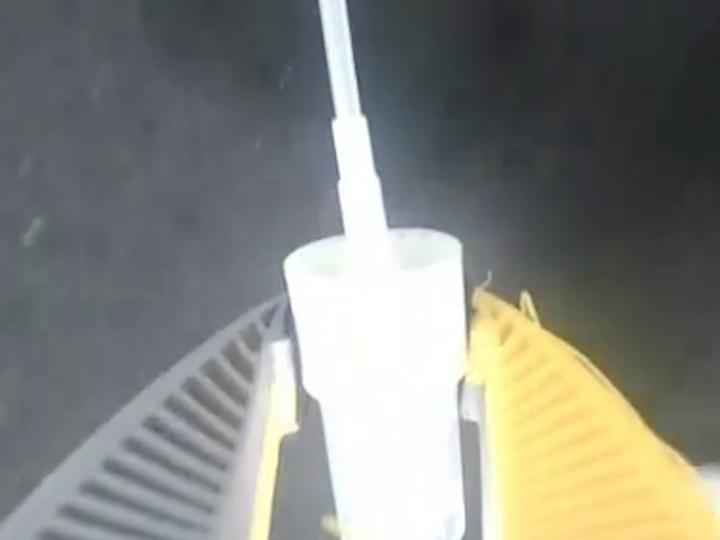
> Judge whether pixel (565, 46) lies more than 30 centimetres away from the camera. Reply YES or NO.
NO.
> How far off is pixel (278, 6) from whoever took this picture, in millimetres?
132 millimetres.
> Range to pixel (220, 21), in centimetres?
13.4 centimetres.
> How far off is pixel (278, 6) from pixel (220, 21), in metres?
0.010 metres.
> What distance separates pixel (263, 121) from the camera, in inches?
5.6 inches.
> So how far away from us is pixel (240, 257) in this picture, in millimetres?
158 millimetres.
